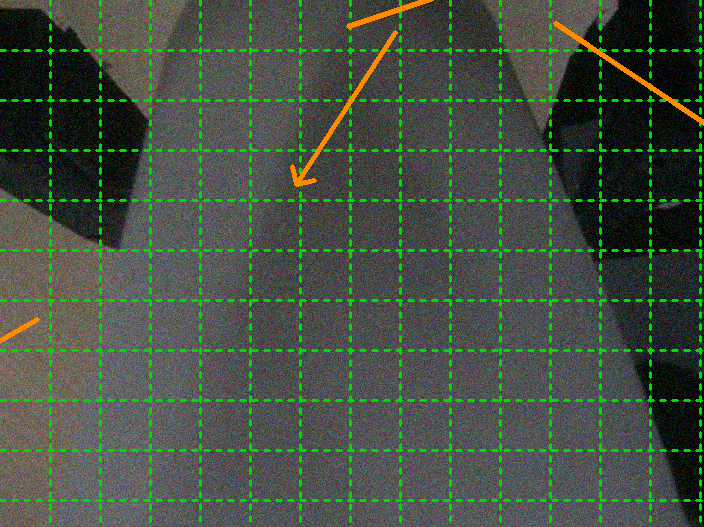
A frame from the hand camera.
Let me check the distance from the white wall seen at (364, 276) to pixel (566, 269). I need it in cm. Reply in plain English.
It comes to 2.5 centimetres.

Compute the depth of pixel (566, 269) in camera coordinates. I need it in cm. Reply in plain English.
Looks like 5.5 centimetres.

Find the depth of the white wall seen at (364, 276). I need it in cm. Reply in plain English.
Somewhere near 4.9 centimetres.

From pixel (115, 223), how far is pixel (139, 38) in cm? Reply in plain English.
That's roughly 12.2 centimetres.

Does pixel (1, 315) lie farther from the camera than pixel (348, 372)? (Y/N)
Y

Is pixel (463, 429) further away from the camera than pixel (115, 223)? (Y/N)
N

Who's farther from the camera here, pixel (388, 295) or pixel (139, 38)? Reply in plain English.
I'd go with pixel (139, 38).

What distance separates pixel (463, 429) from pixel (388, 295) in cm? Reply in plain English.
Just about 1.5 centimetres.

